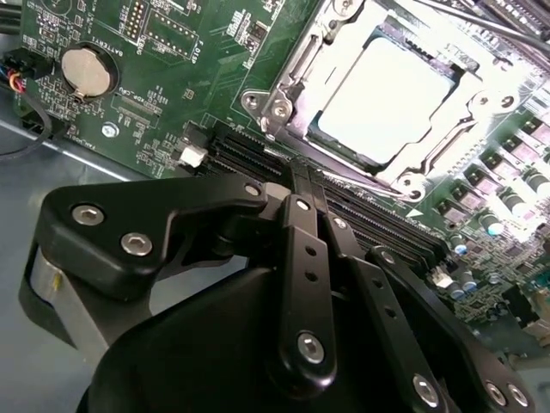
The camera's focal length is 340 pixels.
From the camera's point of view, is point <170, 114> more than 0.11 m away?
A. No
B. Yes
B. Yes
